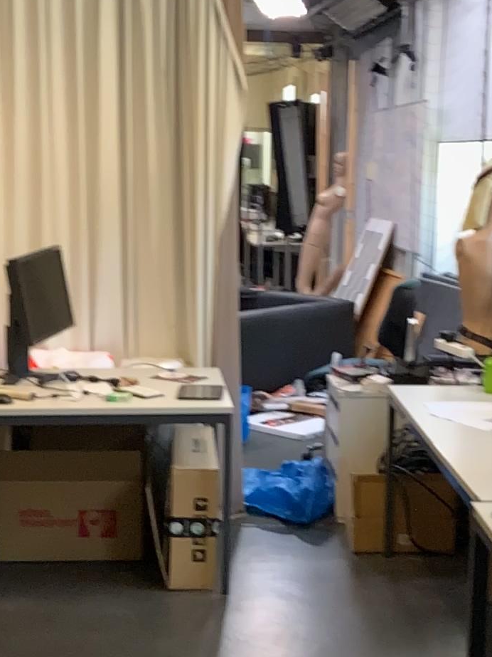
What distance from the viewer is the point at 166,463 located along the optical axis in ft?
15.0

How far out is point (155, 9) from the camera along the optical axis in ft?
16.4

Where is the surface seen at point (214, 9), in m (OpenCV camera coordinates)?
(-0.13, -1.36, 4.90)

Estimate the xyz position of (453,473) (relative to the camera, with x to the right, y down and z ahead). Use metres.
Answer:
(0.64, 0.45, 3.45)

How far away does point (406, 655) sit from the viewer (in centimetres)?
381

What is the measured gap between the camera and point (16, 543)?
15.0 ft

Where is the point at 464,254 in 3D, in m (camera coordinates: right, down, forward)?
(0.94, -0.32, 4.86)

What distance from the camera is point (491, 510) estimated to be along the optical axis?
293 centimetres

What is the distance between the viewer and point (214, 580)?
175 inches

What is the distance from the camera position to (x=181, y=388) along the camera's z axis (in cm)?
484

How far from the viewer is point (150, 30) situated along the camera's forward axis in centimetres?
501

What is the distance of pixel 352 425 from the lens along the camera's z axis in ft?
15.8
